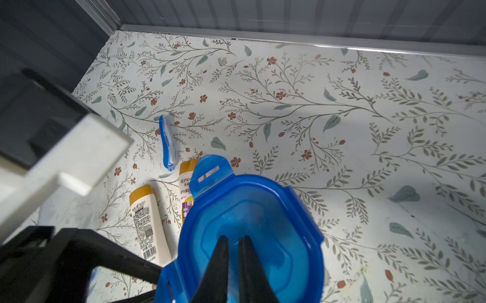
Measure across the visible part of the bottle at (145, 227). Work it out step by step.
True span ≈ 3.6 cm
Opposite edges: (136, 230), (161, 224)
Span in pixels = √((161 - 136)² + (230 - 224)²) = 26 px
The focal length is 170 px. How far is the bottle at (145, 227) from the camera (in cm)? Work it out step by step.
Distance = focal length × true span / span in pixels = 170 × 3.6 / 26 = 23.5 cm
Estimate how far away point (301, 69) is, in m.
0.30
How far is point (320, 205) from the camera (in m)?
0.23
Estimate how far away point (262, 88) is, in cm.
31.0
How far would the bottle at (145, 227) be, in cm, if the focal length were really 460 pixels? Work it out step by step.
Distance = focal length × true span / span in pixels = 460 × 3.6 / 26 = 63.7 cm
